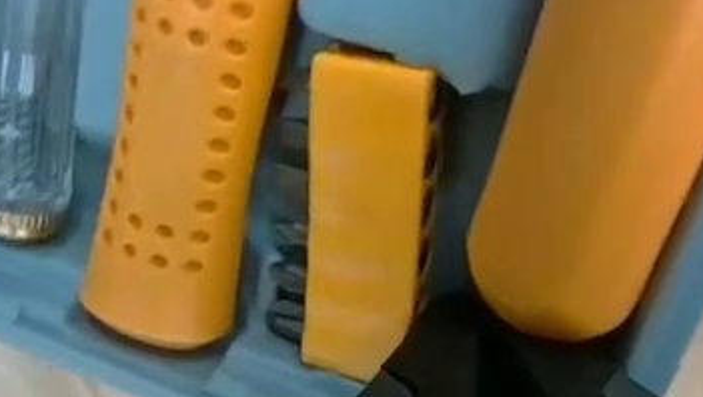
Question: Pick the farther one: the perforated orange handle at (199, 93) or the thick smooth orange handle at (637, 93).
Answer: The perforated orange handle.

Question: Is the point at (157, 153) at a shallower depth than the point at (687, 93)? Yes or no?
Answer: No.

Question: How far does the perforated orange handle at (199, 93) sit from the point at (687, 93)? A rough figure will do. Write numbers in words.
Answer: Seven centimetres.

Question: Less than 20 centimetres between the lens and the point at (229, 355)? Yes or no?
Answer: Yes.

